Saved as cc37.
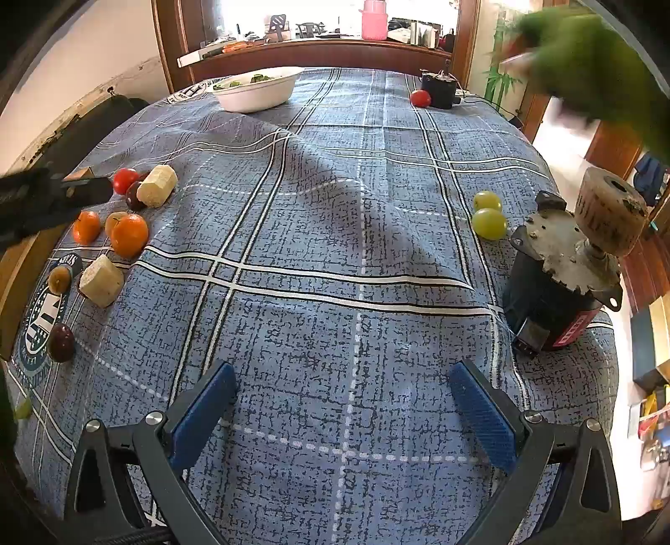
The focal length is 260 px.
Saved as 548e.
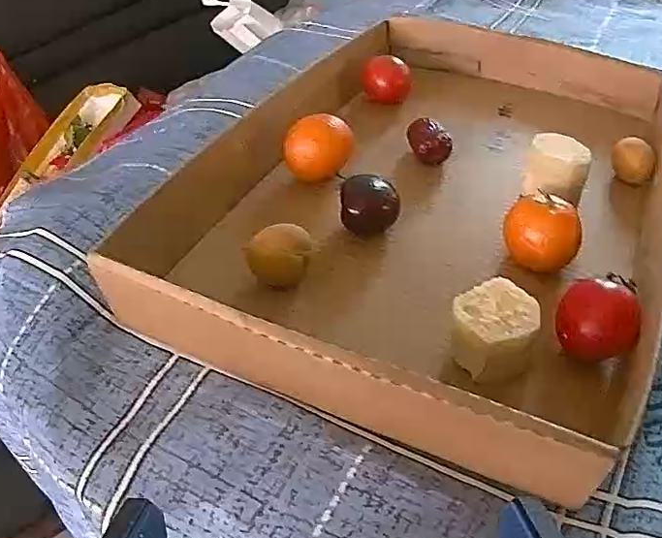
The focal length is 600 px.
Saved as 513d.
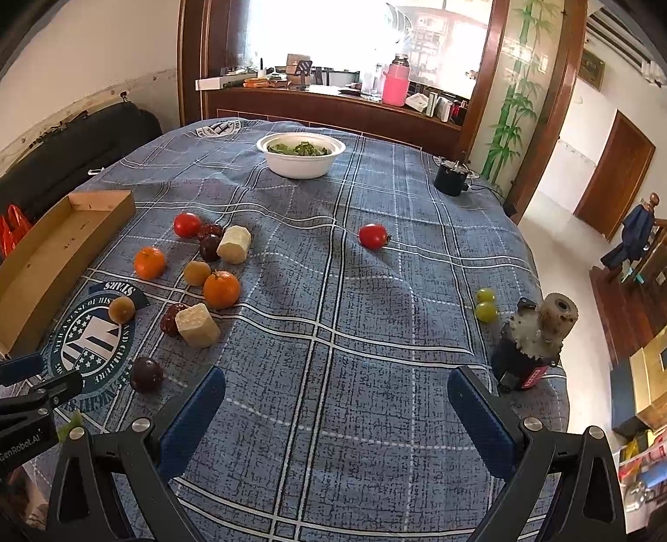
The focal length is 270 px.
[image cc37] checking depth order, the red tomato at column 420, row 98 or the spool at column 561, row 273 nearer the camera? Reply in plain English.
The spool is the nearer one.
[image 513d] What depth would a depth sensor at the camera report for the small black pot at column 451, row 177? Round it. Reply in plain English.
The camera is 18 inches from the small black pot at column 451, row 177.
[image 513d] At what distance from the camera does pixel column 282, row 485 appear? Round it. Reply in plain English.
About 5 inches from the camera.
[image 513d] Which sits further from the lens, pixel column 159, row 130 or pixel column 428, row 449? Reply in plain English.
Pixel column 159, row 130 is further.
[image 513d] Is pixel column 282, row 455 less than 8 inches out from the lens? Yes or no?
yes
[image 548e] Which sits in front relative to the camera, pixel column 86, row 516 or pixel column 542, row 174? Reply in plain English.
Pixel column 86, row 516 is closer.
